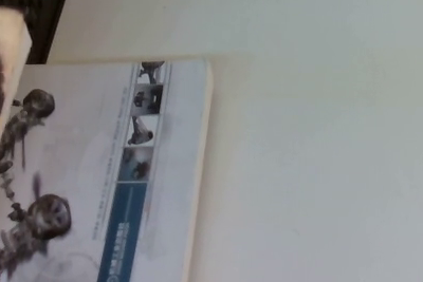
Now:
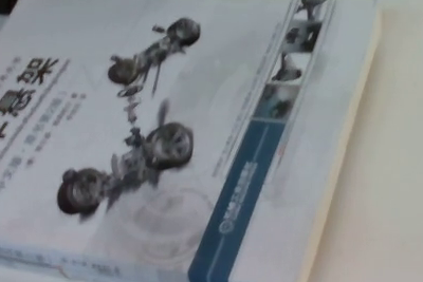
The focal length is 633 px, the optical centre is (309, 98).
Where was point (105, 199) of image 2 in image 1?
[4, 271]
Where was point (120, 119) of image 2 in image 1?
out of view
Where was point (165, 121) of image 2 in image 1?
[41, 194]
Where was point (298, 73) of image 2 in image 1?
[150, 135]
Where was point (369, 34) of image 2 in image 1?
[203, 92]
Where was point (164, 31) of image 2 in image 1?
[20, 104]
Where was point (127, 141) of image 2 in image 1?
[10, 216]
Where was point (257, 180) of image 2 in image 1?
[131, 237]
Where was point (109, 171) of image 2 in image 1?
[1, 246]
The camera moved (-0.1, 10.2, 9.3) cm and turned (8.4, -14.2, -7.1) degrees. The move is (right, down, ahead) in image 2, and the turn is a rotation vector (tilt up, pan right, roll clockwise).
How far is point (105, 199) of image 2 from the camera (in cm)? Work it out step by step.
Match in image 1: (4, 271)
Lens distortion: small
Without the rotation = (4, 271) rotated by (-8.4, 14.2, 7.1) degrees = (147, 327)
Shift in y = 327 - 199 = 128 px
Pixels from centre = 327 - 98 = 229 px
Depth = (focal length * move down - pixels from centre * move ahead) / shift = (633 * 10.2 - 229 * 9.3) / 128 = (6456.6 - 2129.7) / 128 = 4326.9 / 128 = 33.8 cm
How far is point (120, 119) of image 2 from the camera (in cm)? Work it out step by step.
Match in image 1: out of view, so can't triangulate
Depth ~ 37.3 cm
